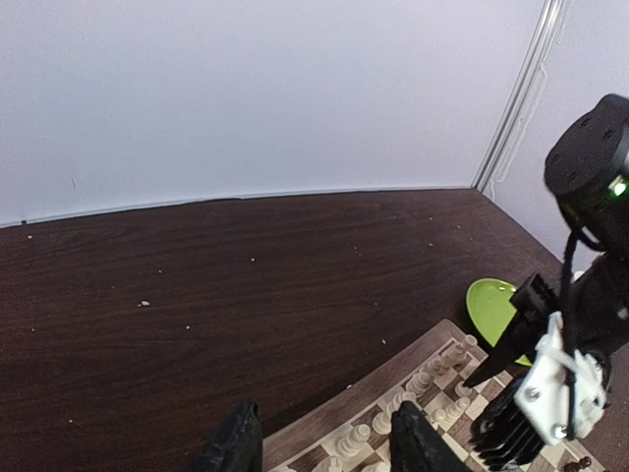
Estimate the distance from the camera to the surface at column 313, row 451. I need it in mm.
~209 mm
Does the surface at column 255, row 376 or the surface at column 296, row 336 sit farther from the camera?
the surface at column 296, row 336
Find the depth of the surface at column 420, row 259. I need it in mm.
~471 mm
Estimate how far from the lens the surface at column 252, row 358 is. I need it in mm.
~287 mm
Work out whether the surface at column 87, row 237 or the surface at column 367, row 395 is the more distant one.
the surface at column 87, row 237
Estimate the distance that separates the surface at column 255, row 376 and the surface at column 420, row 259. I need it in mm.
~298 mm
